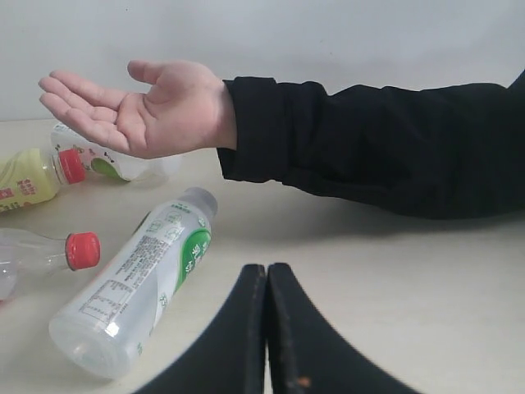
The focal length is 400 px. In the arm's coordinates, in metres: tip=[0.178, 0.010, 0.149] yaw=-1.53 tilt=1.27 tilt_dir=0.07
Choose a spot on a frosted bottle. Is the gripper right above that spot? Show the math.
Frosted bottle: at (135, 283)
Spot straight below the gripper: below the image
Offset right in the image ≈ -0.094 m
Offset up in the image ≈ 0.104 m
Image right, in the arm's axes = (cos(yaw), sin(yaw)) = (cos(-1.53), sin(-1.53)) = (0.041, -0.999)
Image up, in the arm's axes = (-sin(yaw), cos(yaw)) = (0.999, 0.041)
Move = offset right · image right + offset up · image up = -0.094 · (0.041, -0.999) + 0.104 · (0.999, 0.041) = (0.100, 0.098) m
New position = tip + move = (0.178, 0.010) + (0.100, 0.098) = (0.278, 0.108) m
Distance to move = √(0.100² + 0.098²) = 0.140 m
Lined up (within 0.02 m)? 0.140 ≥ 0.02, so no
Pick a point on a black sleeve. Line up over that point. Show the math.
Black sleeve: at (369, 144)
Spot straight below the gripper: below the image
Offset right in the image ≈ 0.080 m
Offset up in the image ≈ 0.193 m
Image right, in the arm's axes = (cos(yaw), sin(yaw)) = (cos(-1.53), sin(-1.53)) = (0.041, -0.999)
Image up, in the arm's axes = (-sin(yaw), cos(yaw)) = (0.999, 0.041)
Move = offset right · image right + offset up · image up = 0.080 · (0.041, -0.999) + 0.193 · (0.999, 0.041) = (0.196, -0.072) m
New position = tip + move = (0.178, 0.010) + (0.196, -0.072) = (0.374, -0.062) m
Distance to move = √(0.196² + (-0.072)²) = 0.209 m
Lined up before moving (within 0.02 m)? 0.209 ≥ 0.02, so no
